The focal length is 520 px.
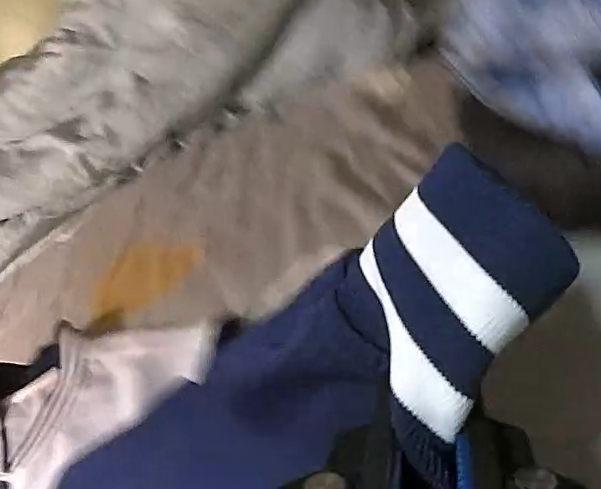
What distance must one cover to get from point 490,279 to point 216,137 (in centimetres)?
57.6

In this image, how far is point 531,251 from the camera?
0.309 ft

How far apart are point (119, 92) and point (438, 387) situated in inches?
23.80

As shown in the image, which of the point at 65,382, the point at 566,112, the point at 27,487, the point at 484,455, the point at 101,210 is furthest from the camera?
the point at 101,210

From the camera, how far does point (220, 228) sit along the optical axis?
0.449 metres

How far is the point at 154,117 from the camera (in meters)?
0.596

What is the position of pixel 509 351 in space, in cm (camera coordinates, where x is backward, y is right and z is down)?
(-20.7, 9.0, 4.7)

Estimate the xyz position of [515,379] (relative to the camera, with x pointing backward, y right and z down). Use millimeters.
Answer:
(-195, 88, 57)

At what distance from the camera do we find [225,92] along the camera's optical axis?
60.5cm

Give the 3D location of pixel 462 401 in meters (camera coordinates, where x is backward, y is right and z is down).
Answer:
(-0.094, 0.031, 0.031)

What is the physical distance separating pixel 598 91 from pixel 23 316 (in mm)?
614

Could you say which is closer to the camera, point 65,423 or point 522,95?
point 522,95

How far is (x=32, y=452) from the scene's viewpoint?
13.44 inches

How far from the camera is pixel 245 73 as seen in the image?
23.38 inches

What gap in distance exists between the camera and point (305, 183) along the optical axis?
43.2 cm

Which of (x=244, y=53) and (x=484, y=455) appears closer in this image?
(x=484, y=455)

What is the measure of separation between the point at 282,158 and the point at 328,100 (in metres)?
0.105

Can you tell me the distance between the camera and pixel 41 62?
66.0 cm

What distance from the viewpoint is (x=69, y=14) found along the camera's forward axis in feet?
2.085

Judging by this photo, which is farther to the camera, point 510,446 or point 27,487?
point 27,487

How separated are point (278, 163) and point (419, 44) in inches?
8.80

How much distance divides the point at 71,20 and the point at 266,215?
0.476m

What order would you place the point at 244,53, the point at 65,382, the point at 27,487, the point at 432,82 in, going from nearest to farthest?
the point at 27,487 → the point at 65,382 → the point at 432,82 → the point at 244,53
